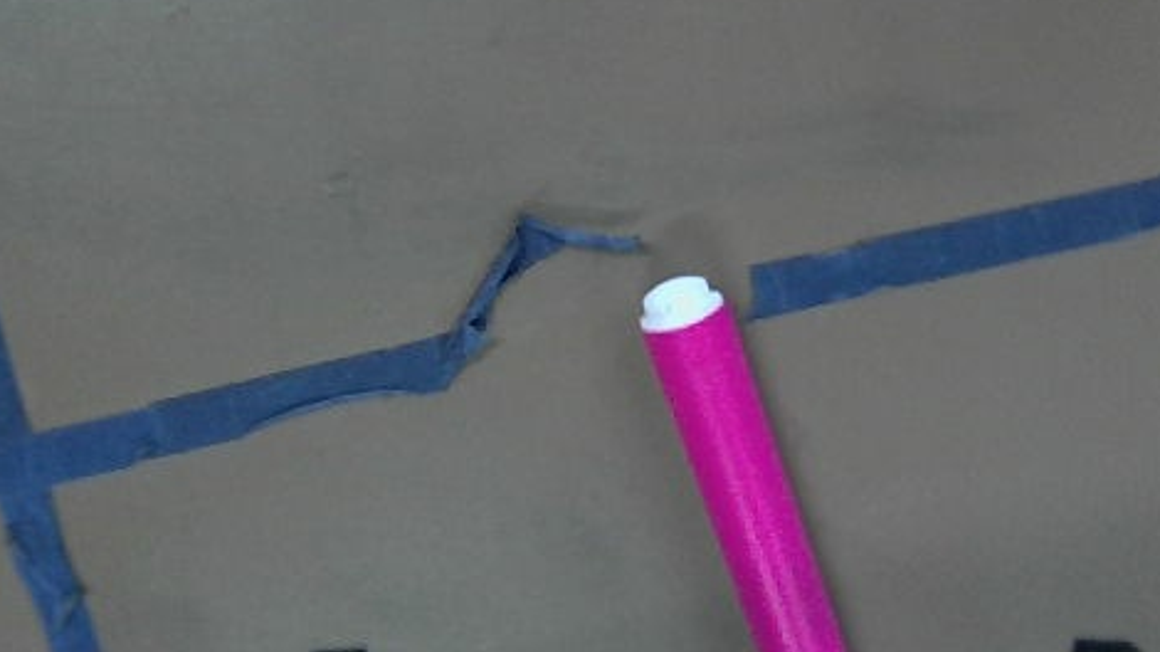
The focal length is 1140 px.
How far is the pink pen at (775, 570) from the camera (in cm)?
20.9
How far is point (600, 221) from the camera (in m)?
0.206
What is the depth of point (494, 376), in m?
0.208
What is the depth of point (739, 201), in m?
0.207
